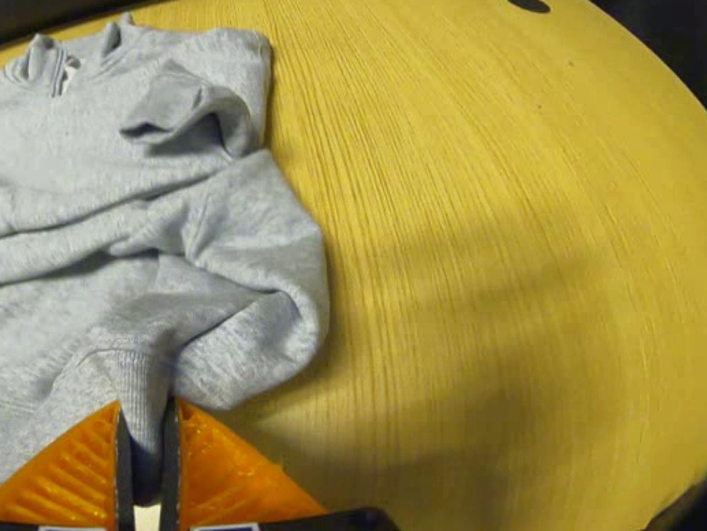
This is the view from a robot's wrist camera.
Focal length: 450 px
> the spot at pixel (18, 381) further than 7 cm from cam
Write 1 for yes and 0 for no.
1
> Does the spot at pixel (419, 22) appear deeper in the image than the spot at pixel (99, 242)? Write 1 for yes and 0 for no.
1
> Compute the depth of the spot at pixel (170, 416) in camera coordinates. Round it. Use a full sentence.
From the viewpoint of this photo, the spot at pixel (170, 416) is 12 cm away.
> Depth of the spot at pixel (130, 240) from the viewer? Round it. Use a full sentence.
Relative to the camera, the spot at pixel (130, 240) sits at a depth of 19 cm.
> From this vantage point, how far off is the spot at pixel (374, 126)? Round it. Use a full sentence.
The z-distance from the camera to the spot at pixel (374, 126) is 28 cm.
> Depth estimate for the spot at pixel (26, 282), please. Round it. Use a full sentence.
The spot at pixel (26, 282) sits 19 cm from the camera.
